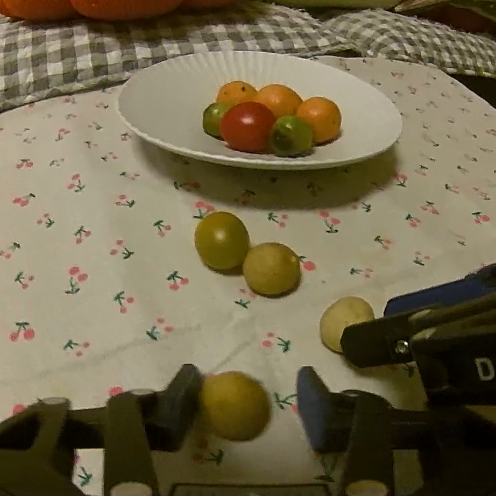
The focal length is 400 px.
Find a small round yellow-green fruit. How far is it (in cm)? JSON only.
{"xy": [234, 403], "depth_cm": 14.2}
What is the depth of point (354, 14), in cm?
53.7
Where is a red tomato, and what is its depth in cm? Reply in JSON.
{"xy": [246, 126], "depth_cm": 25.1}
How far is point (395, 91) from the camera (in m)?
0.405
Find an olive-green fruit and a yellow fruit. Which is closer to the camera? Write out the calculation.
Olive-green fruit: pixel (222, 242), depth ≈ 19.7 cm
Yellow fruit: pixel (318, 111), depth ≈ 25.7 cm
Compare the depths: 19.7 < 25.7
Closer: olive-green fruit
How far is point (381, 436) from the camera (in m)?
0.079
